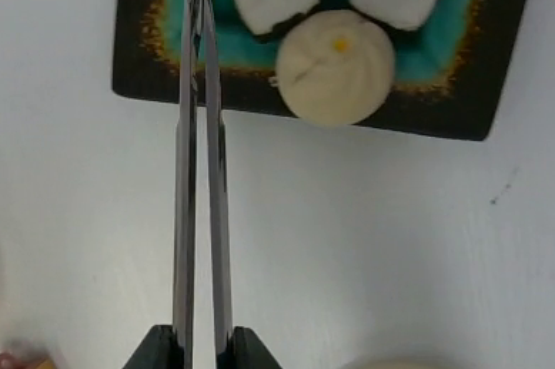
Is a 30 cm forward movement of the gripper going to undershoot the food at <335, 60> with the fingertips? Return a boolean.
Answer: false
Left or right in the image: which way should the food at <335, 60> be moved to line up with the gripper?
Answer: left
